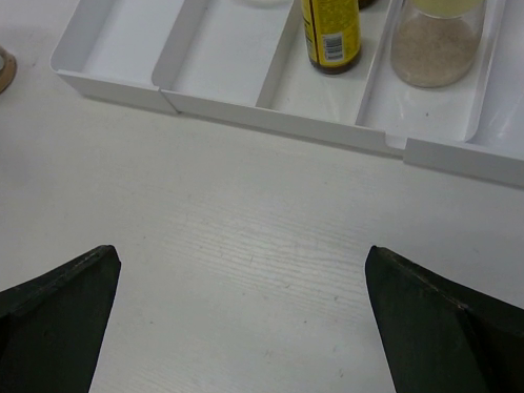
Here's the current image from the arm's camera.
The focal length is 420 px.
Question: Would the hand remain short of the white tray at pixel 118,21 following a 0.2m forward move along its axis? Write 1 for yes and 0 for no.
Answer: 1

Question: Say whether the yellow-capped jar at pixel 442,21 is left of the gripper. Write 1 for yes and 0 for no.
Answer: 0

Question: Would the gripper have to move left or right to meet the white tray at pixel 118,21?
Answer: left

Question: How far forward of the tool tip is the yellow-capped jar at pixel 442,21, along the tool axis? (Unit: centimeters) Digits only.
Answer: 18.2

